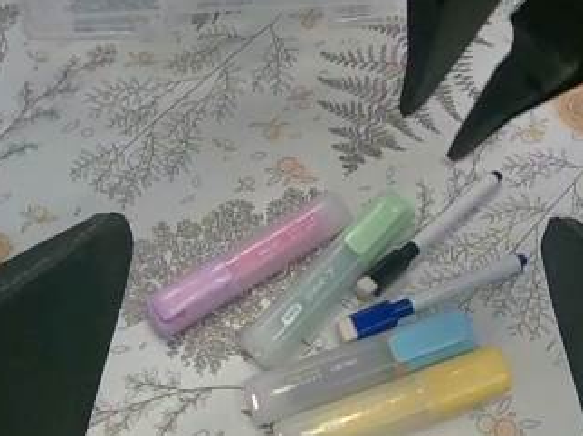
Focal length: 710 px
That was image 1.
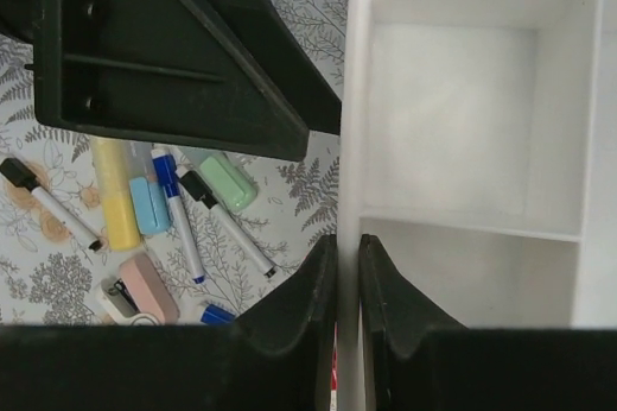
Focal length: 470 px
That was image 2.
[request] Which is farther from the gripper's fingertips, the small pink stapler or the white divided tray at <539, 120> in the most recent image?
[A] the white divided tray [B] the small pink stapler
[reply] [B] the small pink stapler
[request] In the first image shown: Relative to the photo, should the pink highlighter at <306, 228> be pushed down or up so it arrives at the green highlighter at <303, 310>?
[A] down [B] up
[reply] [A] down
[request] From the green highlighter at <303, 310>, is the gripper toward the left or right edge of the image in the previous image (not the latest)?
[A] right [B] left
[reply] [A] right
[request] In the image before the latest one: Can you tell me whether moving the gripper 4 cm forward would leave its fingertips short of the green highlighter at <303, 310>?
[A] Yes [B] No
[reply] [A] Yes
